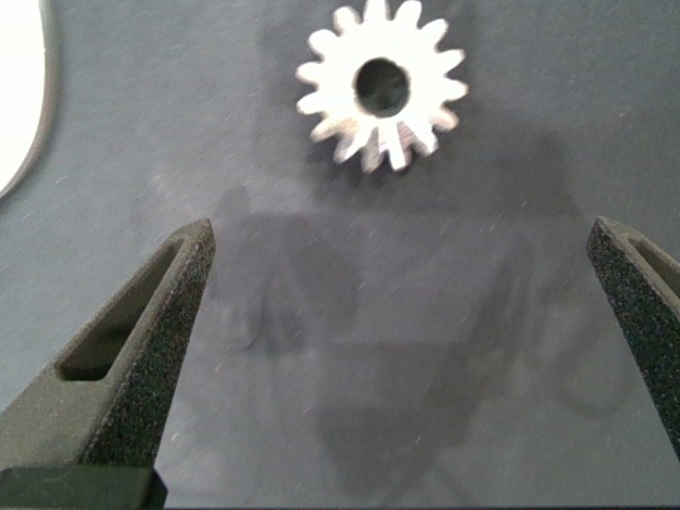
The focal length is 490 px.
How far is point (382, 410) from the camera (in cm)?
19.4
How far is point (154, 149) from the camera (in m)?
0.15
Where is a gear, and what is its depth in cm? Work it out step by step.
Location: (382, 96)
Edge pixels: (334, 135), (436, 20)
Size in the image = sqrt((436 - 334)**2 + (135 - 20)**2) = 154 px
Physical size ~ 3.8 cm
Distance from the camera = focal length * physical size / size in the image = 490 * 3.8 / 154 = 12.1 cm
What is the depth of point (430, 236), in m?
0.16
